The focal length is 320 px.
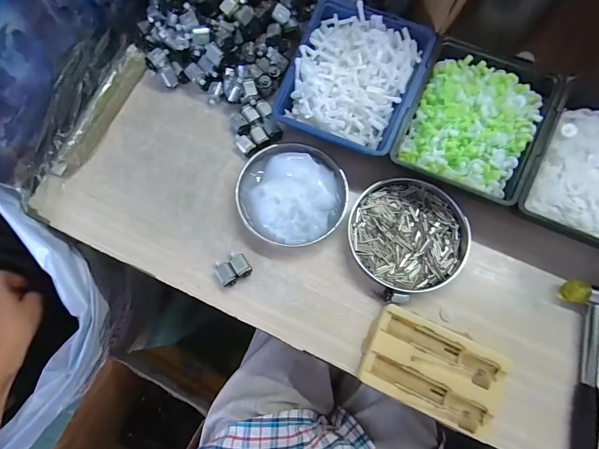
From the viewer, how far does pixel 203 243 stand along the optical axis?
1.276 feet

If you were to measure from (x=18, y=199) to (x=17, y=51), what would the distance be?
0.549 feet

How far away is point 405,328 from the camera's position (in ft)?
1.176

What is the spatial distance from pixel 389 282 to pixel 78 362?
37.8 cm

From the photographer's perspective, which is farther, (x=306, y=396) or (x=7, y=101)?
(x=306, y=396)

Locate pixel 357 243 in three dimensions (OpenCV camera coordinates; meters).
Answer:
(0.067, 0.023, 0.389)

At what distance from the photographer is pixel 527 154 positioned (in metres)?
0.377

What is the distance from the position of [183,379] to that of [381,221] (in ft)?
1.869

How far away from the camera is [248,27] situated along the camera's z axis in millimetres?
448

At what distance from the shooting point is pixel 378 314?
1.235 ft

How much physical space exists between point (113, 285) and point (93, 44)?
338 mm

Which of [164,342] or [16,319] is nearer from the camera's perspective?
[16,319]

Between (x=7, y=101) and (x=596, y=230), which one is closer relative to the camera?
(x=7, y=101)

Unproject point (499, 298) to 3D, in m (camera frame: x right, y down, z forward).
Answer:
(0.231, 0.088, 0.388)

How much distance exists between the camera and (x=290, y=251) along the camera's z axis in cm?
39.2

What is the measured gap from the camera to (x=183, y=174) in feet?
1.360

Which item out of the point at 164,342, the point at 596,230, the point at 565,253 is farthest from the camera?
the point at 164,342

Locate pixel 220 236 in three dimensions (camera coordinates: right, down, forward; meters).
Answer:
(-0.098, 0.016, 0.392)

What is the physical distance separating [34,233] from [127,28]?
0.294 meters

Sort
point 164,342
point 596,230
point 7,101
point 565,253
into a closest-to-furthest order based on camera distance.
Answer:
point 7,101 < point 596,230 < point 565,253 < point 164,342

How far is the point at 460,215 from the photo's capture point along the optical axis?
15.54 inches

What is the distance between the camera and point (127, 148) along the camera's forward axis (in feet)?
1.379

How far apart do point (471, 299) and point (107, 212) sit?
0.453 metres
